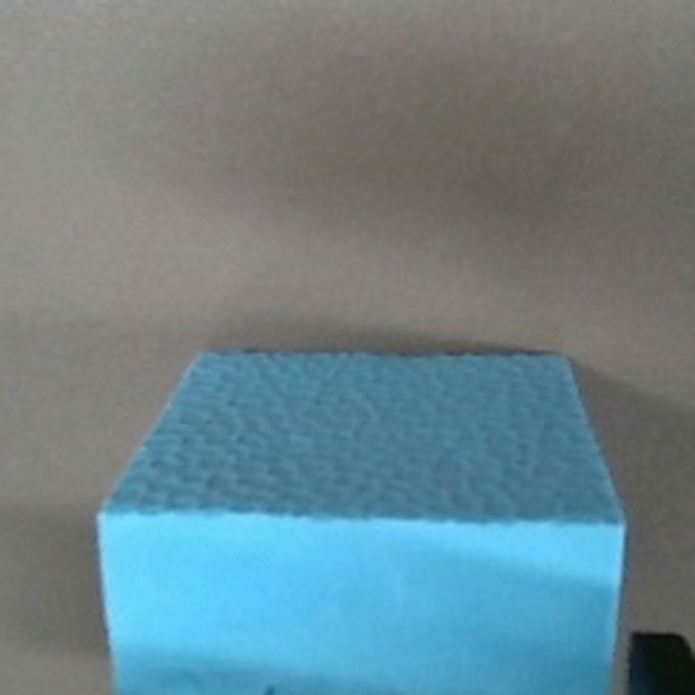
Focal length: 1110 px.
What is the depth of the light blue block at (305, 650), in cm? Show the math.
Real size ≈ 5.8 cm
Opposite edges: (112, 650), (610, 650)
Size in the image = 610 - 112 = 498 px
Distance from the camera = focal length * real size / size in the image = 1110 * 5.8 / 498 = 12.9 cm
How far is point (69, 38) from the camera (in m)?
0.17
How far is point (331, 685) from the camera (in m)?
0.13
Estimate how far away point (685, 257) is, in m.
0.17
